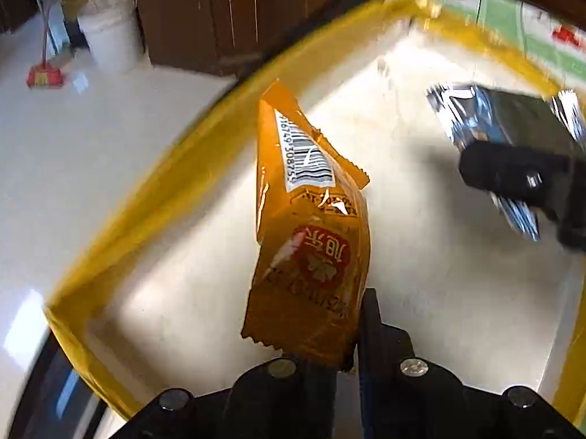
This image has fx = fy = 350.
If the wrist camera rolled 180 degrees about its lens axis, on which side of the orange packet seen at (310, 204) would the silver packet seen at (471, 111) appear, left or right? Left
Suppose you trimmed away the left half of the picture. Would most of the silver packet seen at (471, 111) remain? Yes
